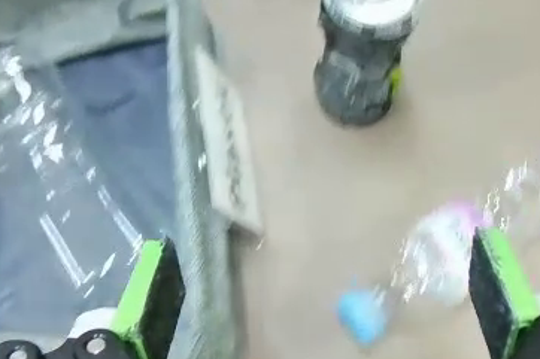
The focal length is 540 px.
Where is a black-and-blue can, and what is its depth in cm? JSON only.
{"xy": [367, 36], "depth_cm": 28.7}
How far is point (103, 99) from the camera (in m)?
0.399
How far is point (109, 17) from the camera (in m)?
0.410
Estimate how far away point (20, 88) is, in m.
0.400
